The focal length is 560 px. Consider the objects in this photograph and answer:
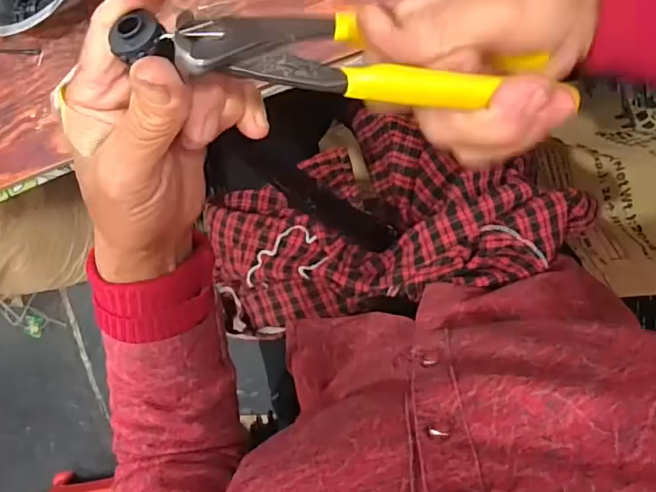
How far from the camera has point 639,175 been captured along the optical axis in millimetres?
767

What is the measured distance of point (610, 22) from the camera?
0.22m

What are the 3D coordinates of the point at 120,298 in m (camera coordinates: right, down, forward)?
(-0.107, 0.030, 0.275)

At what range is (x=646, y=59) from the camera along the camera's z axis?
22.2 cm

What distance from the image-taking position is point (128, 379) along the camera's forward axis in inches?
12.38

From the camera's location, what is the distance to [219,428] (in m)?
0.36

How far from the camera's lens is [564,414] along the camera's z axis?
0.23 meters

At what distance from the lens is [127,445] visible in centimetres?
34.1

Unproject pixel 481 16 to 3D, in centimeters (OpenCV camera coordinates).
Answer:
(6.0, -8.5, 19.1)

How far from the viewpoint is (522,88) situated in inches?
7.48

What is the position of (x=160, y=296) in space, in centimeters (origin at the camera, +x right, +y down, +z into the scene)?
(-8.8, 2.9, 28.4)

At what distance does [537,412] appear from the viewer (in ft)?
0.79
